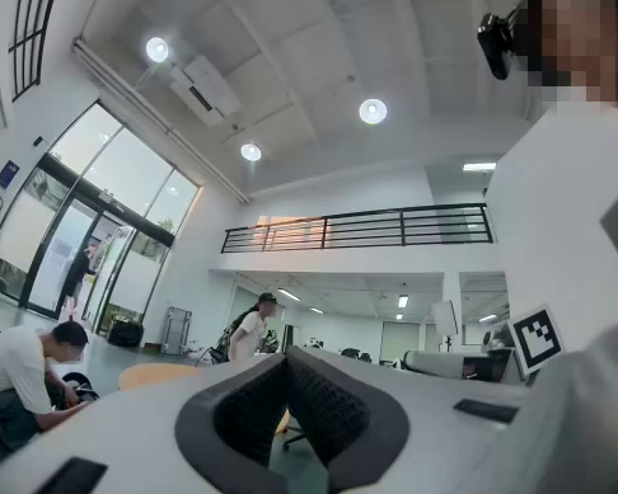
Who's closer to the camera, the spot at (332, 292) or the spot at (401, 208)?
The spot at (401, 208)

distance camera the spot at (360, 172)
About 411cm

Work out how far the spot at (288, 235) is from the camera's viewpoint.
About 402cm

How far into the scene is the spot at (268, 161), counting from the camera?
About 534cm

